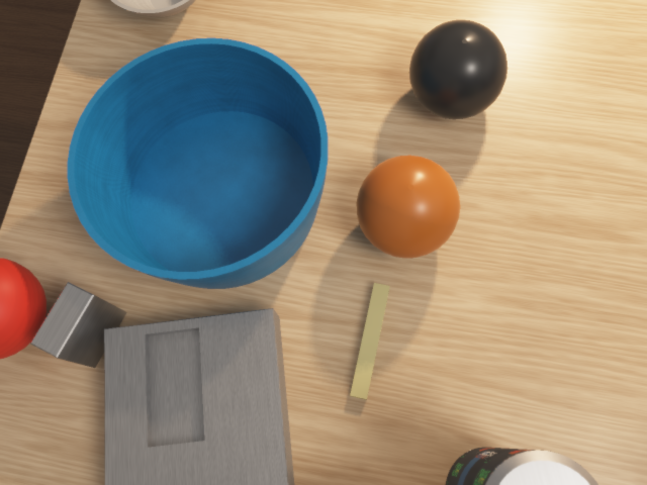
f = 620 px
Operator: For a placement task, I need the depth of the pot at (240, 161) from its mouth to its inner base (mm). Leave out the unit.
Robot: 69
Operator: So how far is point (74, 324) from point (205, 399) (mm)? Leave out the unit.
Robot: 91
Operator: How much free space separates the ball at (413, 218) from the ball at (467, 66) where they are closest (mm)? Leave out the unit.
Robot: 41
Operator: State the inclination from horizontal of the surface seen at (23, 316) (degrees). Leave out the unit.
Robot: 70
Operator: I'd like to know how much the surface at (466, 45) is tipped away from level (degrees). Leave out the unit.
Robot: 7
